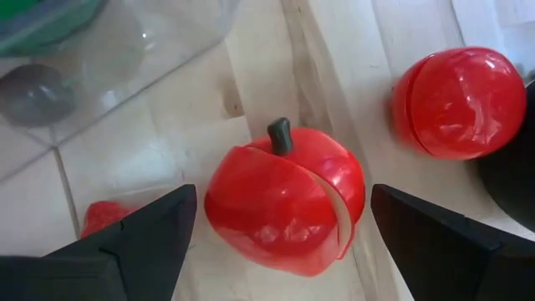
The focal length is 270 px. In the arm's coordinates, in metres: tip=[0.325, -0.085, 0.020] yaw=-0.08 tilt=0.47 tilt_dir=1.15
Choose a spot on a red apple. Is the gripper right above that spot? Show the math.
Red apple: at (284, 210)
Where the gripper would land: (292, 196)
Offset right in the image ≈ -0.009 m
Offset up in the image ≈ -0.003 m
Image right, in the arm's axes = (cos(yaw), sin(yaw)) = (cos(-0.08), sin(-0.08)) = (0.997, -0.080)
Image up, in the arm's axes = (-sin(yaw), cos(yaw)) = (0.080, 0.997)
Move = offset right × image right + offset up × image up = -0.009 × (0.997, -0.080) + (-0.003) × (0.080, 0.997) = (-0.009, -0.002) m
Target = tip + move = (0.325, -0.085) + (-0.009, -0.002) = (0.316, -0.087) m
Length of the move = √((-0.009)² + (-0.002)²) = 0.009 m
Lined up (within 0.02 m)? 0.009 < 0.02, so yes
